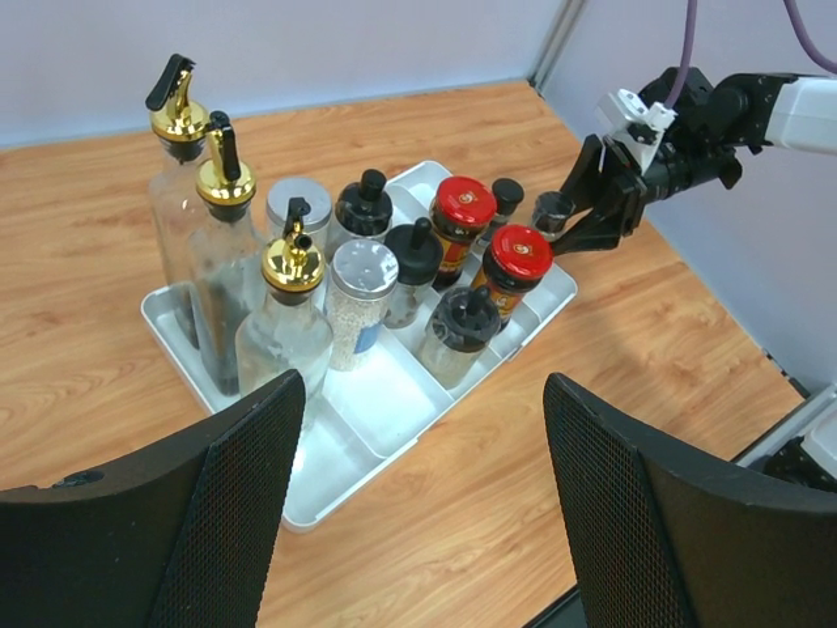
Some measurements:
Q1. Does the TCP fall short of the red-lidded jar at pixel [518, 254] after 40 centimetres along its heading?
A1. no

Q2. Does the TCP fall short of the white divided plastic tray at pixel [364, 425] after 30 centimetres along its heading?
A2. no

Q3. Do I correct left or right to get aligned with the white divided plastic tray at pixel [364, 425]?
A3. left

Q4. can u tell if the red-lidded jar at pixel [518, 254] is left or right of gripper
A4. right

